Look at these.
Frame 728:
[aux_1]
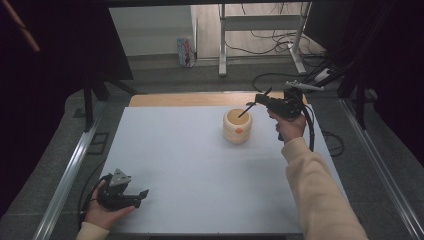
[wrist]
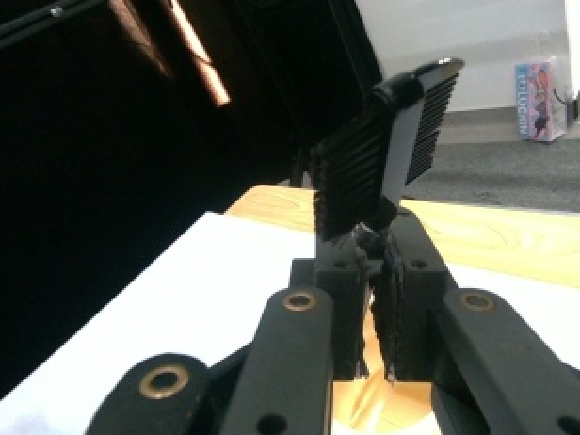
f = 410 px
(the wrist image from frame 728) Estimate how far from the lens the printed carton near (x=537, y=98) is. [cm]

125.1 centimetres

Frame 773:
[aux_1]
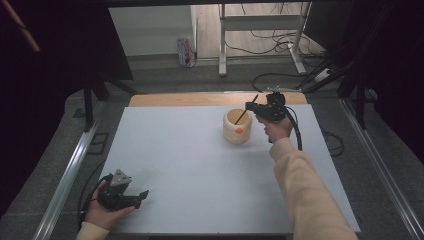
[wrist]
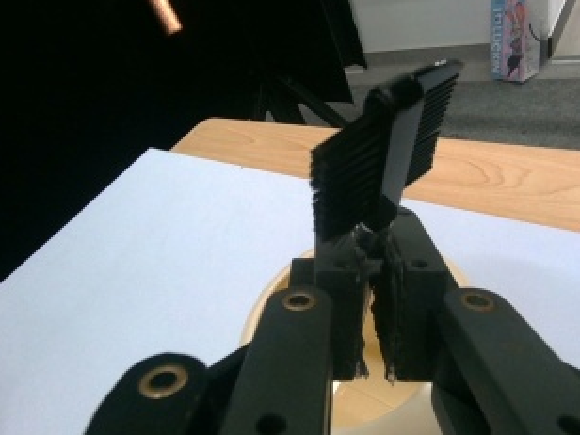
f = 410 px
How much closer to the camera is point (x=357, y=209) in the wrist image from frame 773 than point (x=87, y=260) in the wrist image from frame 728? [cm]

107.1 centimetres

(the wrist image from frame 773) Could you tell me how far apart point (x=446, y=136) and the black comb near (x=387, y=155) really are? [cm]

125.8 centimetres

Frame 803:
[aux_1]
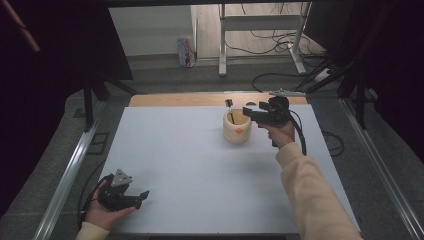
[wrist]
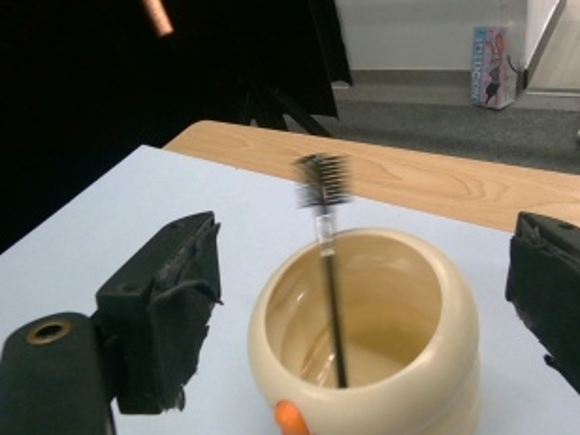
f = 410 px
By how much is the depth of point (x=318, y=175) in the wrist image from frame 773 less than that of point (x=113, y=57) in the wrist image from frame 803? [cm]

109.9 centimetres

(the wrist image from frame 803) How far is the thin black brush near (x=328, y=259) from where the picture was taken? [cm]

20.9 centimetres

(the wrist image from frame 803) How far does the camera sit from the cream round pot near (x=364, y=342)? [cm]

24.4 centimetres

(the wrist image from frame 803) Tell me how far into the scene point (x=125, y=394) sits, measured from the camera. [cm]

7.5 centimetres

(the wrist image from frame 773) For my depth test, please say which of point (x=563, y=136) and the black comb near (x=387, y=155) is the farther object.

point (x=563, y=136)

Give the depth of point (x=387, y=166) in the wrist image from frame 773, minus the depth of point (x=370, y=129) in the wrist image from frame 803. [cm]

-139.8 centimetres

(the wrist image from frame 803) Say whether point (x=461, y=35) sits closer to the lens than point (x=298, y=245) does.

no

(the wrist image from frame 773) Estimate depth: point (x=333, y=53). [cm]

129.8 centimetres

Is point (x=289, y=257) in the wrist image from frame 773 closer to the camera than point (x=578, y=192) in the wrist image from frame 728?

yes

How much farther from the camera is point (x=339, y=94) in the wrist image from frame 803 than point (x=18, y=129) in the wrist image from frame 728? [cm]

70.1 centimetres

